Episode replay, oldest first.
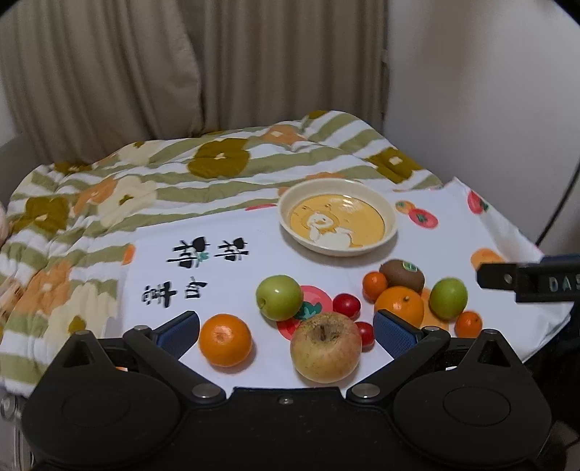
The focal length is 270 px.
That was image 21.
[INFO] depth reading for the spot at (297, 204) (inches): 19.0
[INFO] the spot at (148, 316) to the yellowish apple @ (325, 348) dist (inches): 9.5
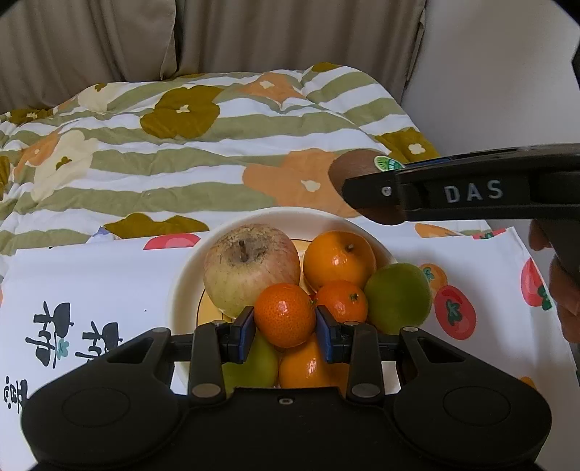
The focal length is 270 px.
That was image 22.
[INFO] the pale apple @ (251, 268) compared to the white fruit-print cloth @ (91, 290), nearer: pale apple
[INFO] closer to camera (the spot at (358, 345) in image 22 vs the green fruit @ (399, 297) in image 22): spot at (358, 345) in image 22
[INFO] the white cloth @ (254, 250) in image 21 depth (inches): 16.4
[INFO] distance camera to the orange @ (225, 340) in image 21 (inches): 10.3
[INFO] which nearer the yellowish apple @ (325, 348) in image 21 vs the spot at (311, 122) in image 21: yellowish apple @ (325, 348) in image 21
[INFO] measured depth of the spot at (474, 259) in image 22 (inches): 11.3
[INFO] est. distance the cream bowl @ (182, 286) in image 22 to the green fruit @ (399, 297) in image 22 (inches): 6.4
